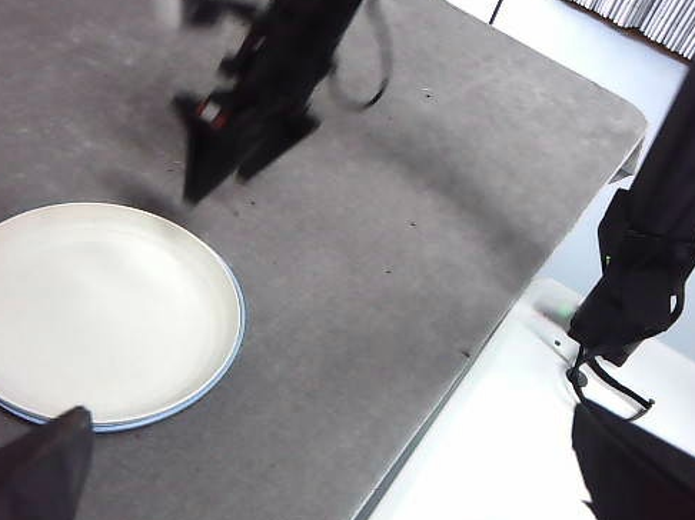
> teleop check: sideways distance from claw to the white plate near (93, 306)?
[a] left by 190 millimetres
[b] right by 190 millimetres
a
> Forward distance along the tool axis, fingertips to the white plate?
[a] 211 millimetres
[b] 613 millimetres
[c] 360 millimetres
c
